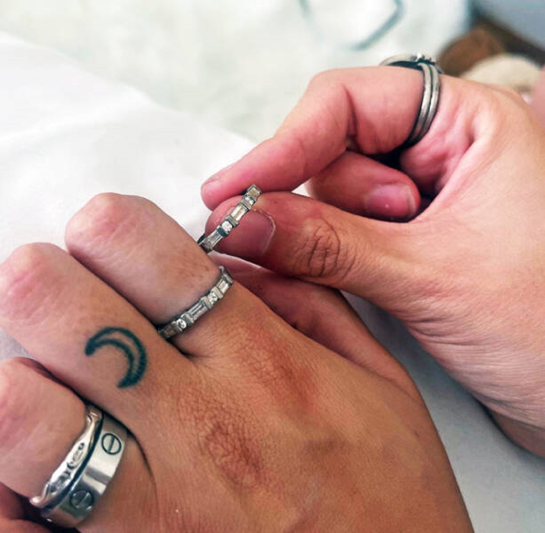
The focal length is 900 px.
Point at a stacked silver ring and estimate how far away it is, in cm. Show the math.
Location: (83, 471)
Opposite edges: (54, 522), (112, 419)
Apparent size = √((112 - 54)² + (522 - 419)²) = 118 px
Physical size ≈ 2.2 cm
Depth = focal length · physical size / apparent size = 900 · 2.2 / 118 = 16.8 cm
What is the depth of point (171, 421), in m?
0.177
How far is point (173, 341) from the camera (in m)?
0.187
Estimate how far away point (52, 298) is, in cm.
17.0
